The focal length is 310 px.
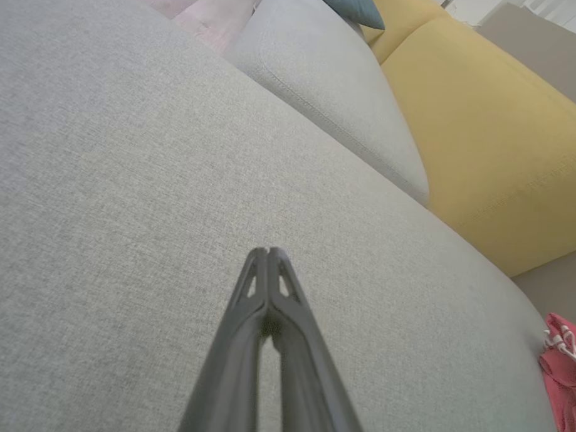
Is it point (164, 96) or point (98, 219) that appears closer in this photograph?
point (98, 219)

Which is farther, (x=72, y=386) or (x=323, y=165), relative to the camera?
(x=323, y=165)

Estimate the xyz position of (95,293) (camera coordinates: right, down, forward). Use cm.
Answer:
(-9.9, 4.0, 14.9)

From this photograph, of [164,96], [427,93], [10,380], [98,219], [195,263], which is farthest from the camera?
[427,93]

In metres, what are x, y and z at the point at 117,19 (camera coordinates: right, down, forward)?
(-0.174, -0.203, 0.305)

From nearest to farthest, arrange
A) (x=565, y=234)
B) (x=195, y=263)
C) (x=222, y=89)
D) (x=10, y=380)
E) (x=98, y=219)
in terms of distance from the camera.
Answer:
(x=10, y=380) < (x=98, y=219) < (x=195, y=263) < (x=222, y=89) < (x=565, y=234)

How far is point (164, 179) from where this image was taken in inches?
8.36

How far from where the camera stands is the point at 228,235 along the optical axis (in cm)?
21.9

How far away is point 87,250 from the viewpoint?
157mm

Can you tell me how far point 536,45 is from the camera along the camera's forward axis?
1.249 m

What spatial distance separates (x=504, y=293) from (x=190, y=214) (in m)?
0.567

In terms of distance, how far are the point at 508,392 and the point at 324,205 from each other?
0.305m

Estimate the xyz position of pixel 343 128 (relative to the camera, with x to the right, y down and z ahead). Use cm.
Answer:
(11.3, -18.0, 65.1)

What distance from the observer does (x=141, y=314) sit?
15.7cm

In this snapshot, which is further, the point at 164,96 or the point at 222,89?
the point at 222,89

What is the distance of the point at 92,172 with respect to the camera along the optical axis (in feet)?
0.598

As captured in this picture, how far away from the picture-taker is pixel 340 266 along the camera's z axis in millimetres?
278

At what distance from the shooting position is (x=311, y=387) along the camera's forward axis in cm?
5.9

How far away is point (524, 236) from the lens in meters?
0.745

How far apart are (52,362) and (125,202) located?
9.5cm

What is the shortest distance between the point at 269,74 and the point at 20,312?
568 millimetres

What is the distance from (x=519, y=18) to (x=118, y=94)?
181.2cm

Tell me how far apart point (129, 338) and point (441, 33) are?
1538 mm
